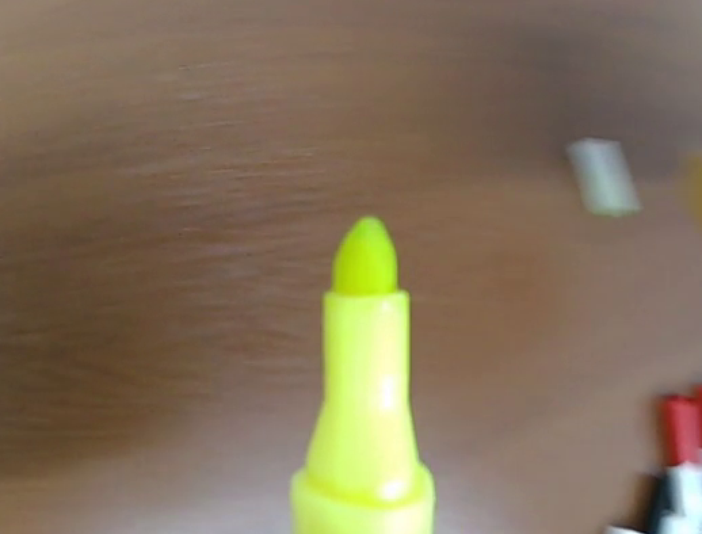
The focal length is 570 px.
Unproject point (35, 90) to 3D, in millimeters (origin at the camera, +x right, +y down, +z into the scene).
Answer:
(-110, -62, 169)

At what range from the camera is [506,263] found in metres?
0.231

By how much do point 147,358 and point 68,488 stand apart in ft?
0.165

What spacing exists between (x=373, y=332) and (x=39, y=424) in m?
0.142

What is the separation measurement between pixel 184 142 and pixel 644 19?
31.5cm

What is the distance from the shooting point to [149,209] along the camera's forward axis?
17.9 cm

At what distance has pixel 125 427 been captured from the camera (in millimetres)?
164

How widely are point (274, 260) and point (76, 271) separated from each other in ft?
0.219

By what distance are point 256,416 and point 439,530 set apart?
0.083 meters

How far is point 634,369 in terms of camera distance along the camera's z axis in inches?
9.98

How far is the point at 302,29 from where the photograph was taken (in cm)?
21.4

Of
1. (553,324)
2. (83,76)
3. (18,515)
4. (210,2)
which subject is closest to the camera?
(18,515)

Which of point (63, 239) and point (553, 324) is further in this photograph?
point (553, 324)

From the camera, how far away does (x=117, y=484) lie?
0.159 metres

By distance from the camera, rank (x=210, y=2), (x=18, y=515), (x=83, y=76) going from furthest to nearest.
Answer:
(x=210, y=2), (x=83, y=76), (x=18, y=515)

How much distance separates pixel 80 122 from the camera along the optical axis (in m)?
0.175

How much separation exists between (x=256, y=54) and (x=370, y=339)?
0.568 feet

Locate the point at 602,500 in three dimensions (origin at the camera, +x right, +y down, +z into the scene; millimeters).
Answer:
(117, 109, 232)

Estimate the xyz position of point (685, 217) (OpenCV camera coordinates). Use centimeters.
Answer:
(19.7, -3.1, 29.4)

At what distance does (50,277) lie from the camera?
0.163 metres

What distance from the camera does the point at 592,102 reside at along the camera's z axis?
0.276 metres

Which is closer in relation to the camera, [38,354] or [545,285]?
[38,354]

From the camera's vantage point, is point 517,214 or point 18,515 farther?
point 517,214
